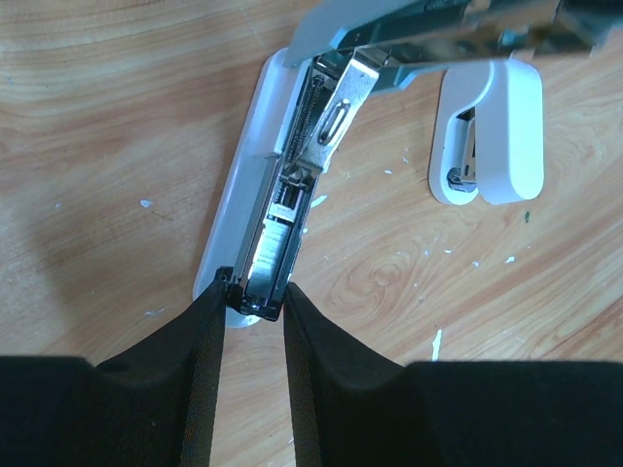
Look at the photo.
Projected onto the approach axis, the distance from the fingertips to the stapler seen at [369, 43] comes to 2.9cm.
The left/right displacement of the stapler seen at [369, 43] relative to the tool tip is 3.1cm to the right.
